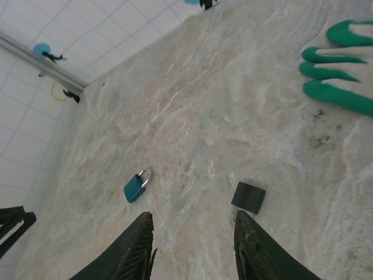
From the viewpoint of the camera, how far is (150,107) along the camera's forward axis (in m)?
0.478

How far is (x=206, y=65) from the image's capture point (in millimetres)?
416

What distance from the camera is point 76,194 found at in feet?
1.750

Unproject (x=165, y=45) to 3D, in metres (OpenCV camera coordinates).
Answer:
(-0.055, -0.228, 0.550)

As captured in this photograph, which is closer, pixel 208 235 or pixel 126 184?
pixel 208 235

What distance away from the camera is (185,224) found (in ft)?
1.001

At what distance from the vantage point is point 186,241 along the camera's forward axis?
0.294 meters

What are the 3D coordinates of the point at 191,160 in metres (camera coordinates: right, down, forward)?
(0.004, 0.031, 0.346)

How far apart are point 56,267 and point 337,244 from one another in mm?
513

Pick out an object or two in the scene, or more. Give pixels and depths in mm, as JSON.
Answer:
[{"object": "small dark padlock", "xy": [247, 199], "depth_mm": 252}, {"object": "teal padlock", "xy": [136, 187], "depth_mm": 383}, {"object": "green-and-white glove", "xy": [338, 76], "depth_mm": 235}]

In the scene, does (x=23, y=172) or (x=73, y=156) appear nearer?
(x=73, y=156)

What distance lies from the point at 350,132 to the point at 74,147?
655mm

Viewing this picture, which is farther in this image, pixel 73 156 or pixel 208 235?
pixel 73 156

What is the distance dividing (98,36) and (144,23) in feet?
0.499

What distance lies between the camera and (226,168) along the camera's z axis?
30.0 cm

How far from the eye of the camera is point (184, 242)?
0.296 meters

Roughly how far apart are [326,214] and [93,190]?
17.44 inches

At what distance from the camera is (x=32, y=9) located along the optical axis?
0.594 m
